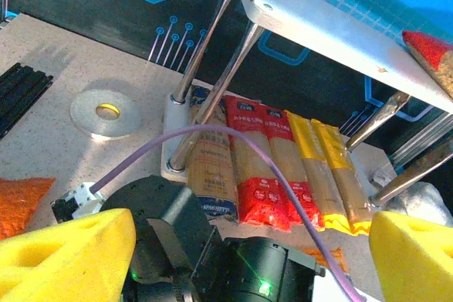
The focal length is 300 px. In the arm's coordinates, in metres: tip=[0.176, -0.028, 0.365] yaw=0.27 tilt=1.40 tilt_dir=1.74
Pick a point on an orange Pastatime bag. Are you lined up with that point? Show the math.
Orange Pastatime bag: pixel (21, 195)
Spot straight below the gripper: below the picture
Gap right in the picture ≈ -0.131 m
Gap up in the picture ≈ 0.158 m
Picture right, in the arm's axes = (cos(yaw), sin(yaw)) = (cos(0.27), sin(0.27)) = (0.964, 0.267)
Picture up, in the arm's axes = (-sin(yaw), cos(yaw)) = (-0.267, 0.964)
Move = gap right × picture right + gap up × picture up = -0.131 × (0.964, 0.267) + 0.158 × (-0.267, 0.964) = (-0.168, 0.117) m
Goal = tip + move = (0.176, -0.028) + (-0.168, 0.117) = (0.008, 0.089) m
Distance to move = √((-0.168)² + 0.117²) = 0.205 m
Lined up (within 0.02 m)? 0.205 ≥ 0.02, so no
